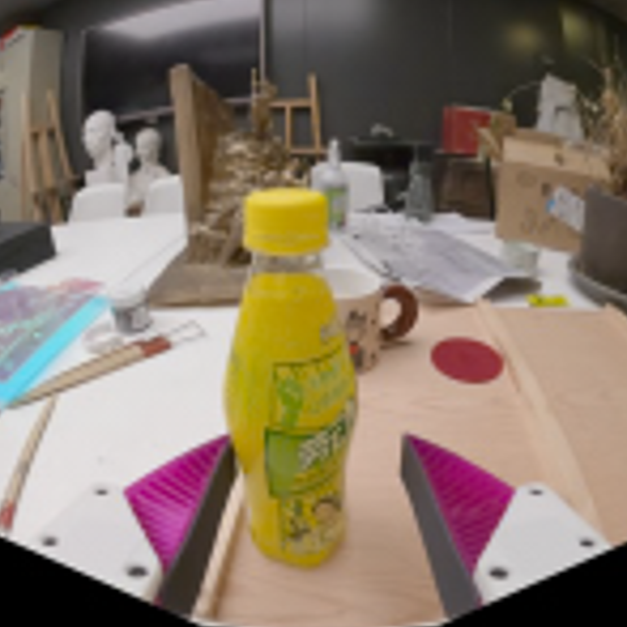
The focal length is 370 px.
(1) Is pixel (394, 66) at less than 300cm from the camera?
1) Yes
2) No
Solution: 1) Yes
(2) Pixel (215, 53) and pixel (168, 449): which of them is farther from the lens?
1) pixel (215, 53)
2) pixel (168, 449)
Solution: 1) pixel (215, 53)
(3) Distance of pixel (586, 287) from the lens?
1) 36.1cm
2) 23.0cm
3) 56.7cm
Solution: 3) 56.7cm
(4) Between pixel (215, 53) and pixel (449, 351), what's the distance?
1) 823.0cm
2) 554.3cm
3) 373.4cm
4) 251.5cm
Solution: 4) 251.5cm
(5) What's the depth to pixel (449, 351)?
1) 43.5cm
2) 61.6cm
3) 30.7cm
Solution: 1) 43.5cm
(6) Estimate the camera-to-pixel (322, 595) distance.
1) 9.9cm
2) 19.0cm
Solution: 2) 19.0cm
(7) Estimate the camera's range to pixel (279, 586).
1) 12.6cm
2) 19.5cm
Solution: 2) 19.5cm
